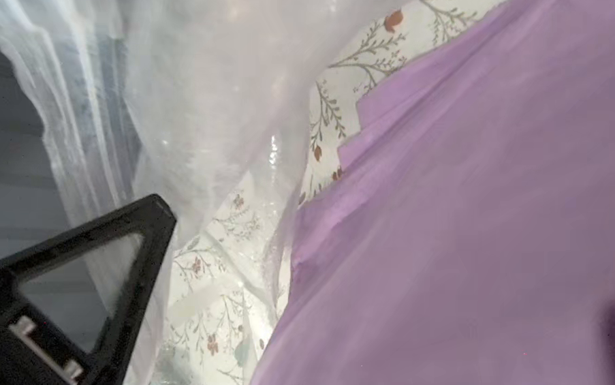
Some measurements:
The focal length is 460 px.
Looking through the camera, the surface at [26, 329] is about 0.134 meters away.
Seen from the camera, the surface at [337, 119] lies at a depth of 0.299 meters.
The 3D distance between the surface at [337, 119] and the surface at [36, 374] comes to 0.216 meters.
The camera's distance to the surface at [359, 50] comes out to 0.281 meters.
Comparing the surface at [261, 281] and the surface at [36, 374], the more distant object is the surface at [261, 281].
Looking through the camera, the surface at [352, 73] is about 0.288 meters away.
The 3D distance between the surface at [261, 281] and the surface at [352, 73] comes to 0.171 meters.
